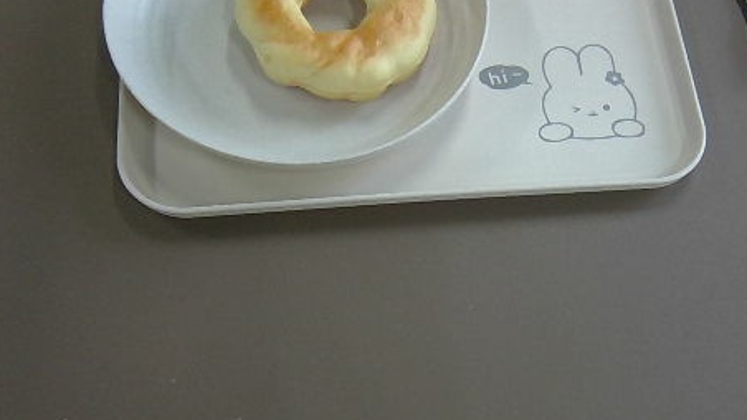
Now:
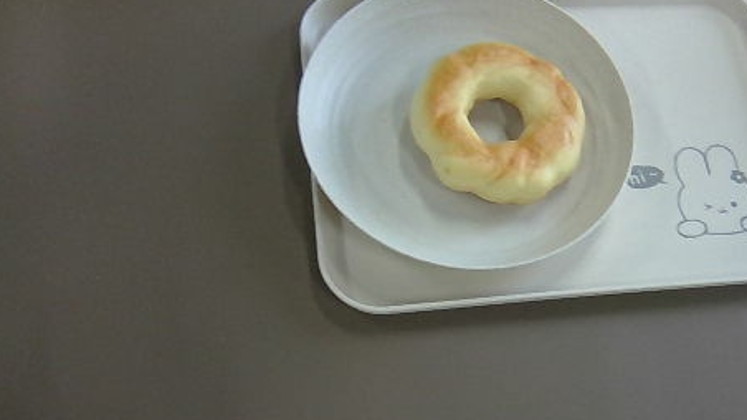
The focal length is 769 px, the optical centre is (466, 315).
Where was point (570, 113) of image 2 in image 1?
[416, 0]
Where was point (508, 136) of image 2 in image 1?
[349, 28]
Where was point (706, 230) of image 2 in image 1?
[572, 134]
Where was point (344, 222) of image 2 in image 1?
[152, 119]
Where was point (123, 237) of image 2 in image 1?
out of view
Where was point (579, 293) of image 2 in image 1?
[415, 196]
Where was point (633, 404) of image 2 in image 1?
[473, 320]
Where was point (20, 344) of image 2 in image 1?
out of view
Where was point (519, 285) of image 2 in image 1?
[351, 188]
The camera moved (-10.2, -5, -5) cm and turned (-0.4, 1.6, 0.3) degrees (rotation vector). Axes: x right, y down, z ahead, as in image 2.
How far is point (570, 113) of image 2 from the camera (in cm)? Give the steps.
In image 1: (416, 0)
Lens distortion: small
Without the rotation = (416, 0) rotated by (0.4, -1.6, -0.3) degrees = (393, -7)
Parallax in x = 393 - 570 = -177 px
Pixels from centre = 393 - 466 = -73 px
Depth = (focal length * move right - pixels from centre * move ahead) / parallax = (769 * (-10.2) - (-73) * (-5)) / (-177) = (-7843.8 - 365) / (-177) = -8208.8 / (-177) = 46.4 cm
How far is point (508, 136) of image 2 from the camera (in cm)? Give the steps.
In image 1: (349, 28)
Lens distortion: small
Without the rotation = (349, 28) rotated by (0.4, -1.6, -0.3) degrees = (325, 21)
Parallax in x = 325 - 508 = -183 px
Pixels from centre = 325 - 466 = -141 px
Depth = (focal length * move right - pixels from centre * move ahead) / parallax = (769 * (-10.2) - (-141) * (-5)) / (-183) = (-7843.8 - 705) / (-183) = -8548.8 / (-183) = 46.7 cm
